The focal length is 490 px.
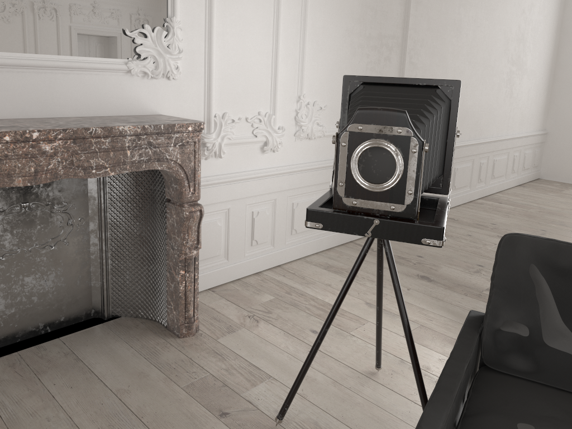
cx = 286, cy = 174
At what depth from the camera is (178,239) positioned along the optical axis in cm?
273

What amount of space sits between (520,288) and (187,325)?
5.97 feet

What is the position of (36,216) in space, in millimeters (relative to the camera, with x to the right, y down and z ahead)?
(-1361, 226, 2688)

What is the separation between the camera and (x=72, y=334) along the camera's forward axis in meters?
2.83

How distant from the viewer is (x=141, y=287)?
9.85ft

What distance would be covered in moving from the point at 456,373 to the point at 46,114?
2.22m

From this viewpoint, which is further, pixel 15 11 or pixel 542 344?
pixel 15 11

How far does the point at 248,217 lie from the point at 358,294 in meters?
0.97

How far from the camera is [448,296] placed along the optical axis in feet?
11.6

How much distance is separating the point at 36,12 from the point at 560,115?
7929 mm

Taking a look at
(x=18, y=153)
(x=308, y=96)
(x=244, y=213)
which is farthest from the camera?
(x=308, y=96)

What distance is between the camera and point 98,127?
2.25 meters

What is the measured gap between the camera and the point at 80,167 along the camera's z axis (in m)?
2.24

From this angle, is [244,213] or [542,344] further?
[244,213]

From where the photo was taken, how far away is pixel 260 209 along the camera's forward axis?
3.74 m

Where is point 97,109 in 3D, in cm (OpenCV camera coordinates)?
(-104, -36, 272)

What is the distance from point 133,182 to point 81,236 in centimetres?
44

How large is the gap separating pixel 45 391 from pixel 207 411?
0.79 metres

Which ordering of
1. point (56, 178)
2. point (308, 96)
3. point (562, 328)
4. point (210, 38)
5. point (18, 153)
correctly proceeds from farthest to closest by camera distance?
point (308, 96)
point (210, 38)
point (56, 178)
point (18, 153)
point (562, 328)

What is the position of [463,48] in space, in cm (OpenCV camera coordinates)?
(202, -144, 561)

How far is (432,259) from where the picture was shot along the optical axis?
4.28m

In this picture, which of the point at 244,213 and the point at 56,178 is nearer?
the point at 56,178

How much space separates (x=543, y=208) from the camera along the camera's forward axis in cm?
628
